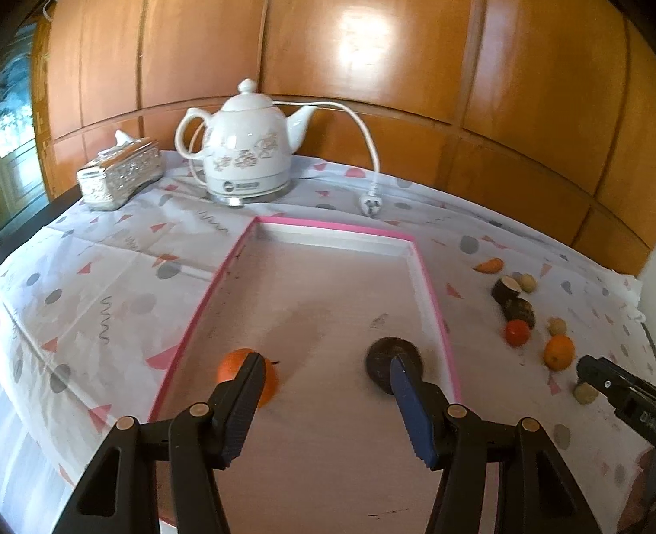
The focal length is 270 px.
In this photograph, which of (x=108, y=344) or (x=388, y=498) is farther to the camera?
(x=108, y=344)

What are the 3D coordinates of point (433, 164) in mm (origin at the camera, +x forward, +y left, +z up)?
(449, -197, 197)

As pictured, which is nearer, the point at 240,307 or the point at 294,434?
the point at 294,434

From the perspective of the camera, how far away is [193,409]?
0.223 feet

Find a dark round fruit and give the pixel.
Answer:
(386,357)

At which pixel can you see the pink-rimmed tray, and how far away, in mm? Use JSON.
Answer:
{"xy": [432, 298], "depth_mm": 214}

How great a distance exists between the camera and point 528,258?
0.336 metres

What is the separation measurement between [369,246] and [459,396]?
19.4cm

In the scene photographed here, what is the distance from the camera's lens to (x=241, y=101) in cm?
32.1

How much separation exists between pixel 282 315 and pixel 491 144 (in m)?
0.474

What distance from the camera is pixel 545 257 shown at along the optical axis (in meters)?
0.391

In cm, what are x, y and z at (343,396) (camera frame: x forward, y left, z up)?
(16.5, -1.0, -8.8)

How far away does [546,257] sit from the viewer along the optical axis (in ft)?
1.285

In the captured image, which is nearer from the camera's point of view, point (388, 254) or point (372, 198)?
point (388, 254)

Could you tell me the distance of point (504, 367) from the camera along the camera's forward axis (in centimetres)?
19.7

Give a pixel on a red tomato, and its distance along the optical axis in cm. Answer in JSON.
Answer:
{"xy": [517, 333], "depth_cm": 21.6}

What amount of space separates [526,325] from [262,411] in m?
0.264

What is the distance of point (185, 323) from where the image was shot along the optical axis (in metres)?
0.200

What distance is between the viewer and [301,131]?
1.228 ft
